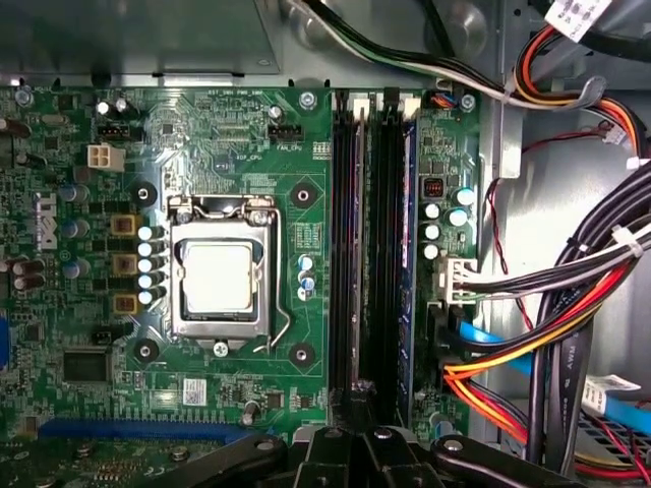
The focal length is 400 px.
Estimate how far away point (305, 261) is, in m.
0.188
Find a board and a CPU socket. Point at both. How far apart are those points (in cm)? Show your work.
Board: at (190, 141), depth ≈ 18.8 cm
CPU socket: at (222, 249), depth ≈ 18.4 cm
Difference in the image plane ≈ 5.3 cm
Depth difference = 18.8 − 18.4 = 0.4 cm
Straight-line distance = √(difference in the image plane² + depth difference²) = √(5.3² + 0.4²) = 5.3 cm
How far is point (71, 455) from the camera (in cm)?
16.8
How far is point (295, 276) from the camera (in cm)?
19.0
